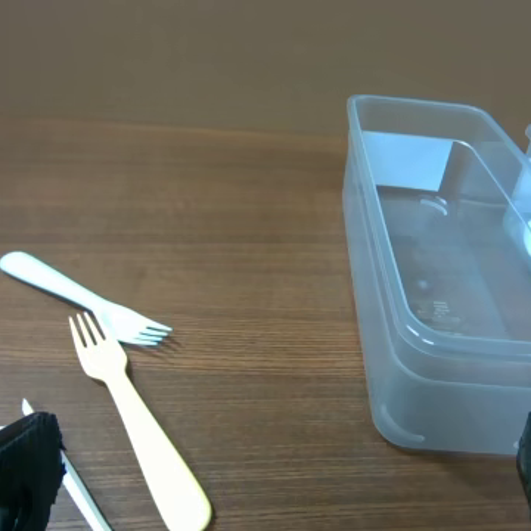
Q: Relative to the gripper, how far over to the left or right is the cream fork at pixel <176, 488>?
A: 2.3 inches left.
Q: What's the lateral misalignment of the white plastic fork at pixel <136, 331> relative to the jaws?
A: 4.1 inches left.
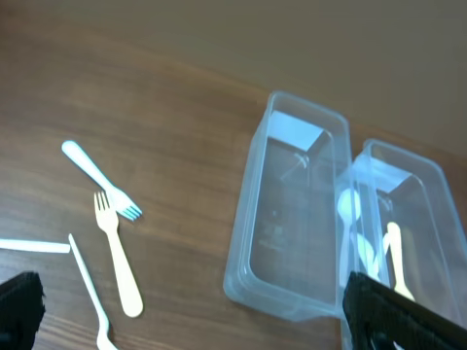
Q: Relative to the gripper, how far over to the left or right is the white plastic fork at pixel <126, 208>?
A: 3.6 inches left.
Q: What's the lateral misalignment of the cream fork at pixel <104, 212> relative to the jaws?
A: 4.6 inches left.
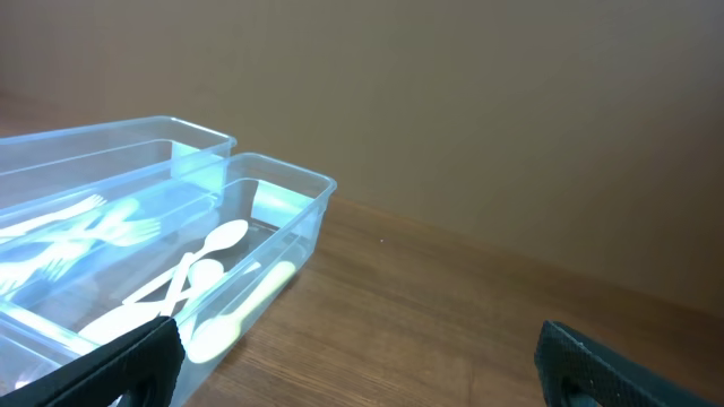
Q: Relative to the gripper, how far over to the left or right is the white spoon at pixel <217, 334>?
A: 4.1 inches left.
